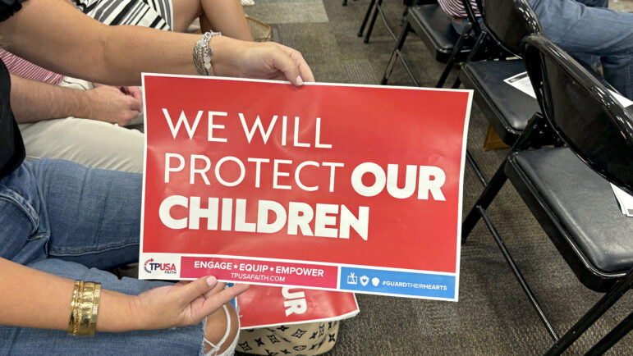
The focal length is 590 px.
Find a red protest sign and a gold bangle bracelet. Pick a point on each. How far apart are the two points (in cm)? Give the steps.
Red protest sign: at (305, 185), depth: about 74.2 cm
Gold bangle bracelet: at (94, 309), depth: about 72.0 cm
Difference across the image: about 29.6 cm
Depth difference = 74.2 - 72.0 = 2.2 cm
Straight-line distance = sqrt(difference across the image^2 + depth difference^2) = sqrt(29.6^2 + 2.2^2) = 29.7 cm
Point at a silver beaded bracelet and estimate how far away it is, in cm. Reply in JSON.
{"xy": [204, 53], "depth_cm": 80.2}
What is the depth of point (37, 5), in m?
0.804
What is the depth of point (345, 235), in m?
0.753
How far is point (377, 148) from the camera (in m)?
0.731
